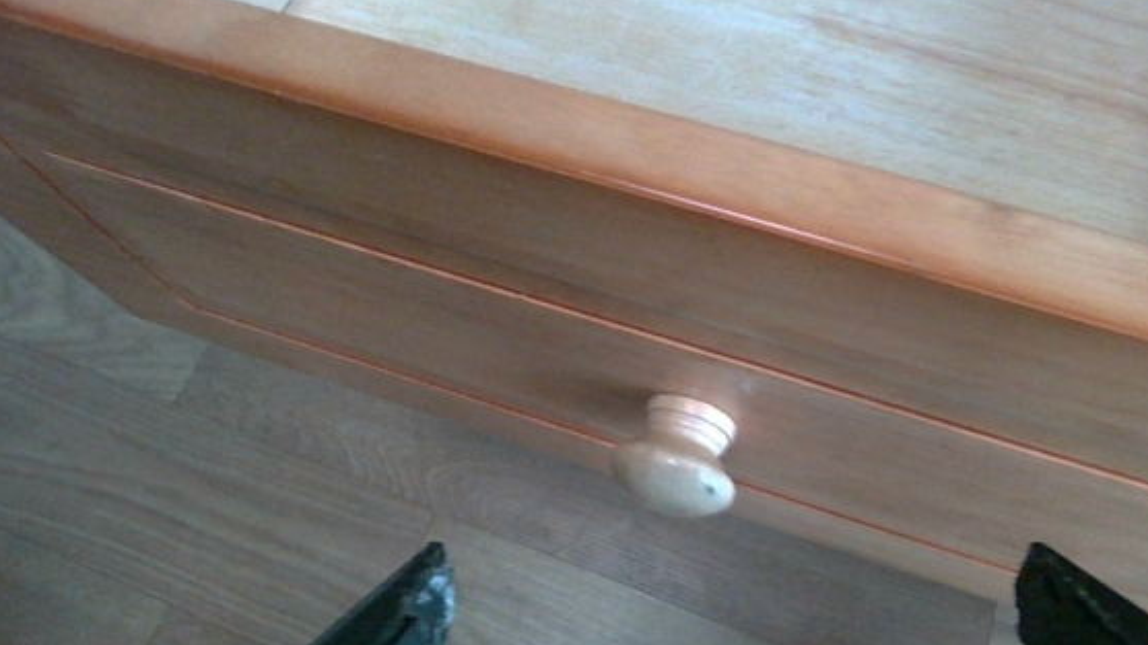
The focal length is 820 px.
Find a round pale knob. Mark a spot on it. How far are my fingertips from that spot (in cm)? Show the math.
Where the fingertips would meet: pixel (717, 563), depth ≈ 10.0 cm
Round pale knob: pixel (672, 470), depth ≈ 15.4 cm
Forward = object depth - fingertip depth = 15.4 - 10.0 = 5.4 cm
Right of the fingertips ≈ -0.4 cm
Down from the fingertips ≈ -0.5 cm
Straight-line distance = √(forward² + right² + down²) = √(5.4² + (-0.4)² + (-0.5)²) = 5.4 cm
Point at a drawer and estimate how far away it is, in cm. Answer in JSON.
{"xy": [827, 450], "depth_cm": 16.0}
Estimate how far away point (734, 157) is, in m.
0.108
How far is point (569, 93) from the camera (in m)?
0.112
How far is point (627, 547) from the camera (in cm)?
49.4
